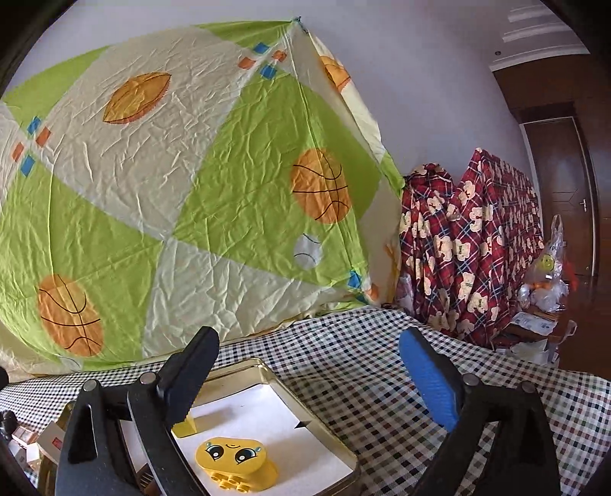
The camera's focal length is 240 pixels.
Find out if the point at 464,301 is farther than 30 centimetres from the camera Yes.
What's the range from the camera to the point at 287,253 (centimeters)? 43.5 centimetres.
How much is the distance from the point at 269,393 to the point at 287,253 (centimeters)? 25.6 centimetres.
